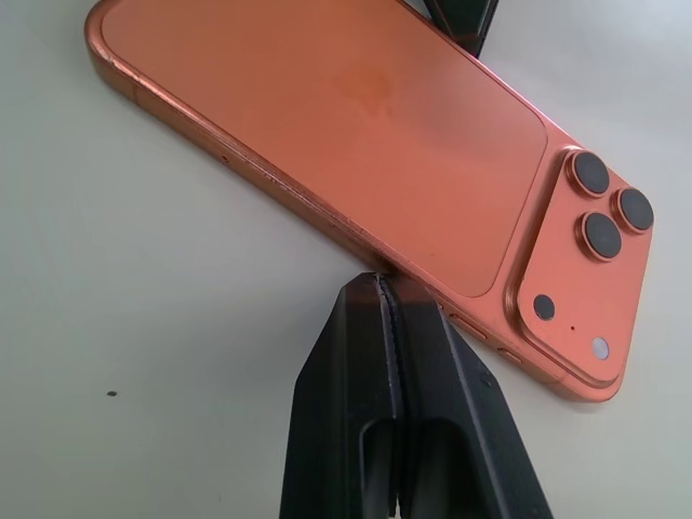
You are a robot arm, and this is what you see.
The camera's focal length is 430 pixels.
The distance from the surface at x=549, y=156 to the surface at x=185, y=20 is 101 millimetres.
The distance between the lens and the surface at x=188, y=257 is 91 millimetres.
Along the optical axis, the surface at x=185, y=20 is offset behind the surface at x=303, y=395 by 29 millimetres.
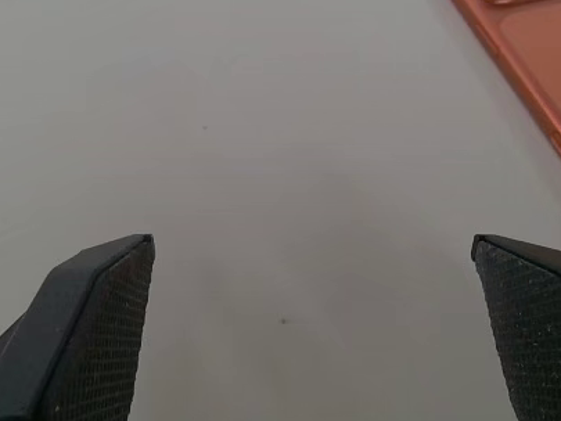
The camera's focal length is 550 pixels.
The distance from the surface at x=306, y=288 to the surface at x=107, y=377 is 63 millimetres.
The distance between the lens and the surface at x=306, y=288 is 129 millimetres.
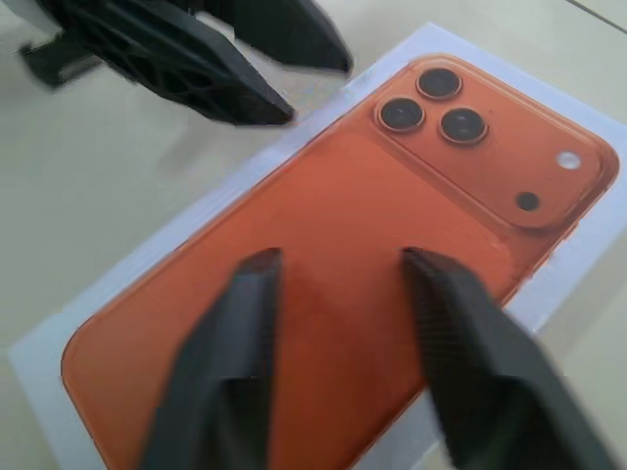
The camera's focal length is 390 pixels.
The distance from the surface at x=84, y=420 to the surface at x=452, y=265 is 95 millimetres.
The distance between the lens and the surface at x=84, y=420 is 95 millimetres.
